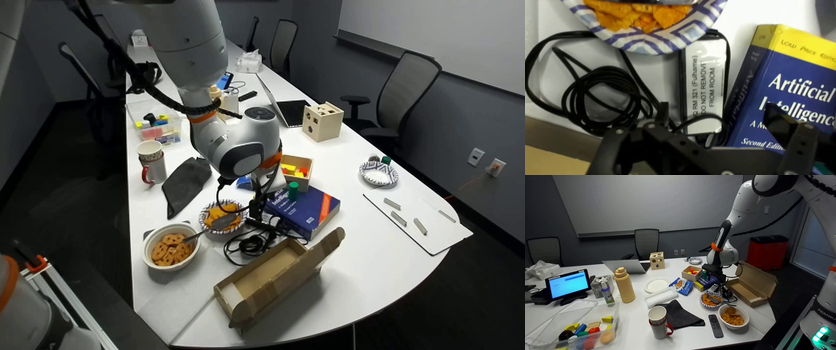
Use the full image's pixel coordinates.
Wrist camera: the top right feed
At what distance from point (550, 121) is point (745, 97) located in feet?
0.739

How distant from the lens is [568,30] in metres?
0.178

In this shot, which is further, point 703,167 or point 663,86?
point 663,86

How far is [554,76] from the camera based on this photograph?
7.53 inches

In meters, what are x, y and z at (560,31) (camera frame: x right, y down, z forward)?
(-0.121, -0.057, 0.177)

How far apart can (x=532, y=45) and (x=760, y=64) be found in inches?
8.90

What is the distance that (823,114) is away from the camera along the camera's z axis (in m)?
0.204

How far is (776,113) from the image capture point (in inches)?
5.40

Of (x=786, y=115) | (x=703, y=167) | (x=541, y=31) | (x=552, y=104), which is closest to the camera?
(x=703, y=167)

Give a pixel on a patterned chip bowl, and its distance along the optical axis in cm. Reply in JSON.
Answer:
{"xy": [656, 45], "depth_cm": 15.9}

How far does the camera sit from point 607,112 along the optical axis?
21.3 cm

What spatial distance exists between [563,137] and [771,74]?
233mm

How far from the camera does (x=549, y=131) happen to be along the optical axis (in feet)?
0.648

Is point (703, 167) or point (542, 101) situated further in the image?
point (542, 101)

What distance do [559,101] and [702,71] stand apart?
0.536ft

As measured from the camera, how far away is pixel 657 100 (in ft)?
0.709

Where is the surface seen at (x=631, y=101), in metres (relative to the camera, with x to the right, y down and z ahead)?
(-0.056, 0.014, 0.198)

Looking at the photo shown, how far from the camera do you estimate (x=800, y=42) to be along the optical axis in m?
0.169
